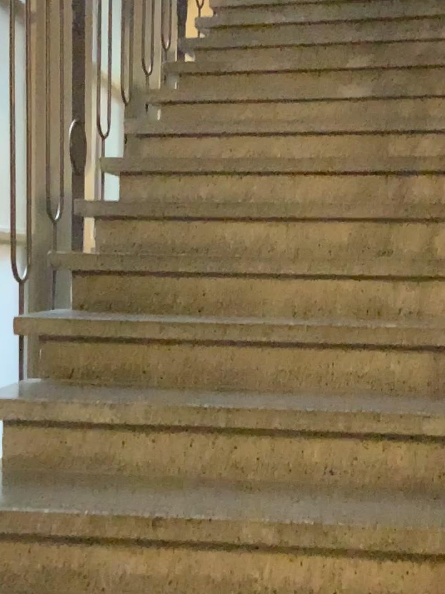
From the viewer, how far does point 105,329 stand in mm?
2530

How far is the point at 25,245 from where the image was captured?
2578 millimetres

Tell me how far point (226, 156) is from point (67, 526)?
1.84 meters

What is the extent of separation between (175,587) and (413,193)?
1.73m

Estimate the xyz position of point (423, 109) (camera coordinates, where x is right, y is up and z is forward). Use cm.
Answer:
(75, 70, 374)

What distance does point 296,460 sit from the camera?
2.07 metres

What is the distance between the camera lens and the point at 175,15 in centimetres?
447

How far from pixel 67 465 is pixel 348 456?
596 mm

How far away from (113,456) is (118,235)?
965 mm

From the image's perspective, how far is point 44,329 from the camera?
254cm

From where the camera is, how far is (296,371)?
2.31 metres

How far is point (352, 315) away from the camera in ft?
8.30

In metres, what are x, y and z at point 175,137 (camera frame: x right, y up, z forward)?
(-0.17, 0.57, 3.60)

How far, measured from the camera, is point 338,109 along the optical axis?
3.80 meters

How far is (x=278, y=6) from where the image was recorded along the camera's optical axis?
4.90 meters

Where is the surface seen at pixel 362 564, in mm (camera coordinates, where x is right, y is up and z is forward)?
(255, -487, 1807)
